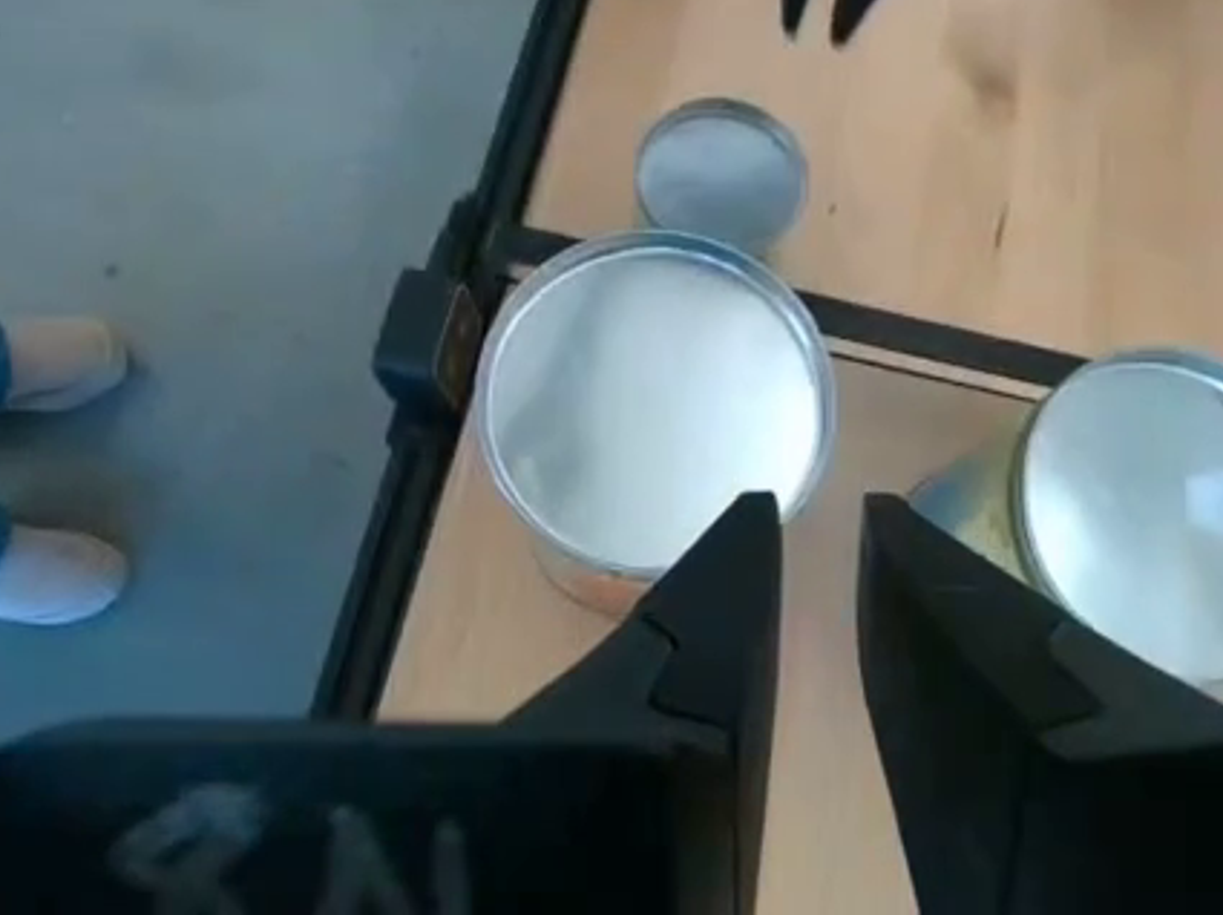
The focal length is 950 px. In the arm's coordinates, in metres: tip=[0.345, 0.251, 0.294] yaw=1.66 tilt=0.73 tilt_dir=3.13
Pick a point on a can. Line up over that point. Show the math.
Can: pixel (657, 369)
Spot straight below the gripper: (683, 703)
Error right in the picture ≈ -0.018 m
Error up in the picture ≈ 0.049 m
Picture right, in the arm's axes = (cos(yaw), sin(yaw)) = (cos(1.66), sin(1.66)) = (-0.089, 0.996)
Picture up, in the arm's axes = (-sin(yaw), cos(yaw)) = (-0.996, -0.089)
Move = error right × picture right + error up × picture up = -0.018 × (-0.089, 0.996) + 0.049 × (-0.996, -0.089) = (-0.047, -0.022) m
Goal = tip + move = (0.345, 0.251) + (-0.047, -0.022) = (0.298, 0.229) m
Length of the move = √((-0.047)² + (-0.022)²) = 0.052 m
Lined up before the move (within 0.02 m)? 0.052 ≥ 0.02, so no
